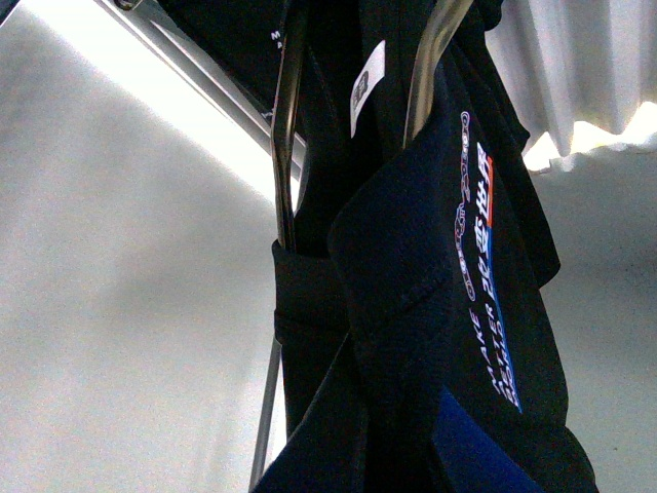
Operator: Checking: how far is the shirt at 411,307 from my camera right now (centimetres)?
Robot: 6
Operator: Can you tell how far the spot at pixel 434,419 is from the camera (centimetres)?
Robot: 6
